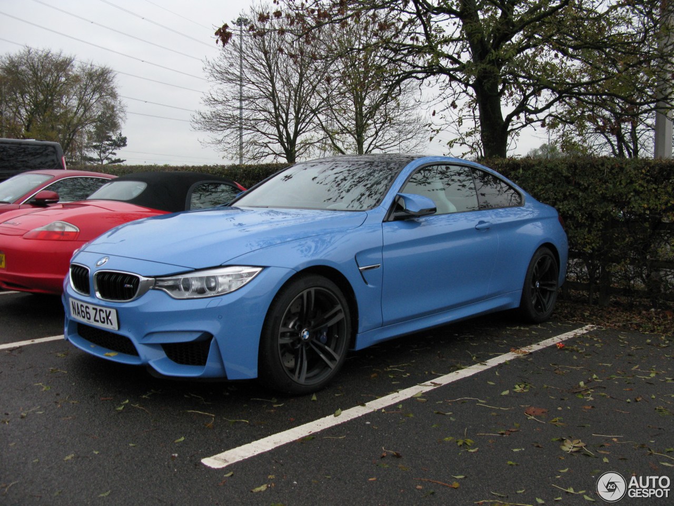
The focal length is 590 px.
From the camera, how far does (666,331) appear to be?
234 inches

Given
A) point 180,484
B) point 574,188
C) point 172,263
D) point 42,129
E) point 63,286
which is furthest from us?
point 42,129

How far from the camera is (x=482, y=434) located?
3.20m

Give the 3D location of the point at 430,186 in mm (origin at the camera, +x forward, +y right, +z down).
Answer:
(4809, 762, -539)

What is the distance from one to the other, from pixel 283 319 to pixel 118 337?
0.97 metres

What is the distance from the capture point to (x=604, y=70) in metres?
9.15

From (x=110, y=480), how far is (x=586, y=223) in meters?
5.88

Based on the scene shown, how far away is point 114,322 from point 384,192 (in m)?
2.10

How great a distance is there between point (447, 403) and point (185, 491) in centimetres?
175

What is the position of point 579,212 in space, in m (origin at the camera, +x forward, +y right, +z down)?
(6.79, 2.79, -0.47)

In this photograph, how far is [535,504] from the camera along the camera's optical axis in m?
2.50

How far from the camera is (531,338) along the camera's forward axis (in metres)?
5.40

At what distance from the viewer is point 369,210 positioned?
13.8 feet

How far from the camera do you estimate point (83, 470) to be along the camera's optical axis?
8.71 ft

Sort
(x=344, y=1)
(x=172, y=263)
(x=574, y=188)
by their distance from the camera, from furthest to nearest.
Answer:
(x=344, y=1)
(x=574, y=188)
(x=172, y=263)

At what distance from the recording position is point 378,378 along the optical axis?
411 centimetres

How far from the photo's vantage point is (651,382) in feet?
13.9

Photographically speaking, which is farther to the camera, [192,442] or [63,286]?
[63,286]

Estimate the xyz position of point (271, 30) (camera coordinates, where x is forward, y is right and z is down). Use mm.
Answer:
(9820, -1083, -3695)

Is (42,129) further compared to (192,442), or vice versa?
(42,129)

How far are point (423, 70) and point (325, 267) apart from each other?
7230 mm

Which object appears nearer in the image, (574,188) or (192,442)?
(192,442)

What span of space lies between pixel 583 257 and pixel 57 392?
19.0 feet
